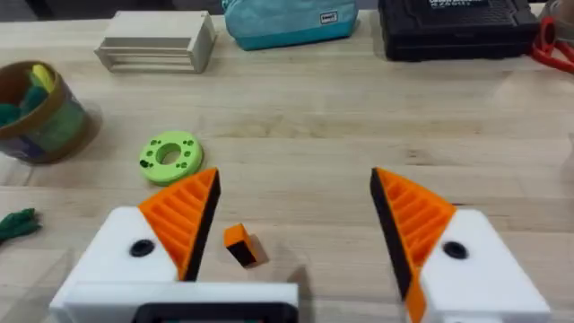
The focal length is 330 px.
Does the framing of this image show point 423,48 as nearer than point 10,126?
No

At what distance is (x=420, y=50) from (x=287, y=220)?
357 millimetres

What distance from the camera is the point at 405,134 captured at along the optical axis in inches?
19.16

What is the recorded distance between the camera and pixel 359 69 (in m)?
0.567

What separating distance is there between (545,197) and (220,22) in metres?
0.628

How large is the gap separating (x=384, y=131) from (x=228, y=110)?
25.1 cm

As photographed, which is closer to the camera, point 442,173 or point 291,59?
point 442,173

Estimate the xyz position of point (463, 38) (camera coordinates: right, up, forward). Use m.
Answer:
(0.273, 0.189, 0.521)

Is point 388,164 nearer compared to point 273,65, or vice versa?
point 388,164

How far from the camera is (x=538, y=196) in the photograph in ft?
1.375

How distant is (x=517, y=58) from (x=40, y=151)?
76.5cm

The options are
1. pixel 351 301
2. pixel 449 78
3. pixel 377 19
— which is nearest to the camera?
pixel 351 301

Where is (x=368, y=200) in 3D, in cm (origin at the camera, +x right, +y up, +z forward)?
(10.2, -5.8, 43.6)

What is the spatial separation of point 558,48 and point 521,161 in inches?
9.95

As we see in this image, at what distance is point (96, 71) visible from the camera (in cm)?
62.4

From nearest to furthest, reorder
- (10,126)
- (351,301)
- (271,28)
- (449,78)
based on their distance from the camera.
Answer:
1. (351,301)
2. (10,126)
3. (449,78)
4. (271,28)

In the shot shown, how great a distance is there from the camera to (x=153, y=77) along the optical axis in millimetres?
601

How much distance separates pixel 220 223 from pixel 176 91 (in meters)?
0.271

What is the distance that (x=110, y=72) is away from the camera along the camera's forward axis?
0.618m

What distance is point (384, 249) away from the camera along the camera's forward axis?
40.0 centimetres

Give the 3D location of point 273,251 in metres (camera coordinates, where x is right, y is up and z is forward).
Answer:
(-0.021, -0.119, 0.411)

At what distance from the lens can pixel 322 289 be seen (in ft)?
1.255

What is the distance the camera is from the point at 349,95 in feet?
1.764
